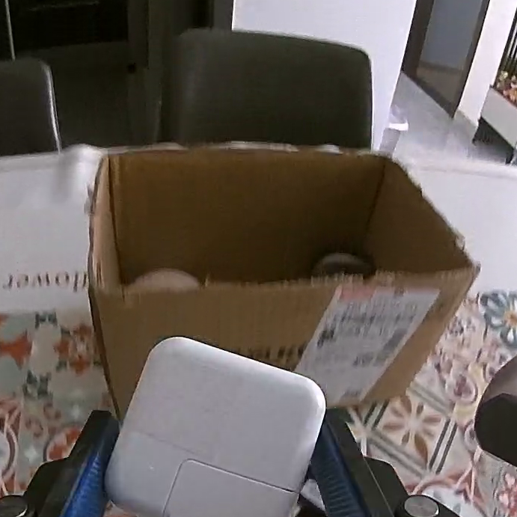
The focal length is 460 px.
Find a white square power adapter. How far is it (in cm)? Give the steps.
Location: (217, 432)
Opposite edges: (126, 415), (304, 475)
Size in pixels = √((304 - 126)² + (475 - 415)²) = 188 px
Real size ≈ 4.3 cm
Depth = focal length · real size / size in pixels = 460 · 4.3 / 188 = 10.5 cm
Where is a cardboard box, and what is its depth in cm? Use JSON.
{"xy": [246, 220], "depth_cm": 38.3}
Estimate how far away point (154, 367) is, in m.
0.105
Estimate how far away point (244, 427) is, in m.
0.100
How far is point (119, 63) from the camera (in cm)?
271.9
